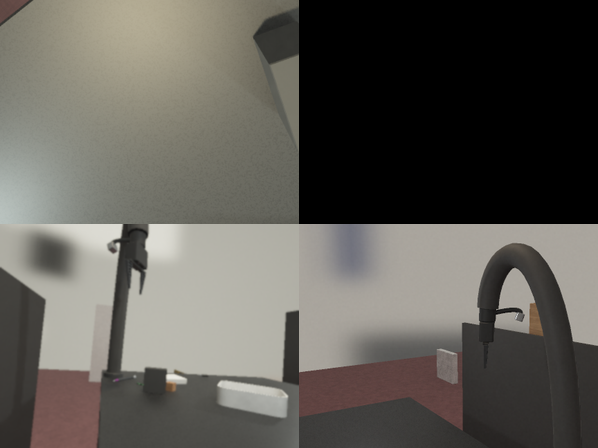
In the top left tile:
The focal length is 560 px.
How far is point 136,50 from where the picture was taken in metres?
0.459

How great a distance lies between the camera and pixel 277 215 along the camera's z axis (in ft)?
1.687

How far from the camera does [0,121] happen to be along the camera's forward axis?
486 mm

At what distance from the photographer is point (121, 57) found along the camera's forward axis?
1.514 feet

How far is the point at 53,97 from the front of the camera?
18.76 inches
